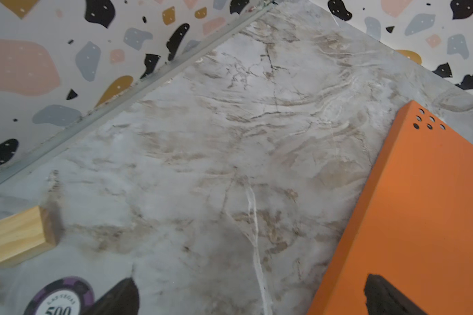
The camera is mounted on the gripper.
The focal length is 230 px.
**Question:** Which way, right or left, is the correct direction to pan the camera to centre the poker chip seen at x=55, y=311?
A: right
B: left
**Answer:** B

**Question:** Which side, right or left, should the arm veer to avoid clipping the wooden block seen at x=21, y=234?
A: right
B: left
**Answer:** A

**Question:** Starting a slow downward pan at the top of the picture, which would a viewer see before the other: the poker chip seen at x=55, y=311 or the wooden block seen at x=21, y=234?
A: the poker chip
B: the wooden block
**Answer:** B

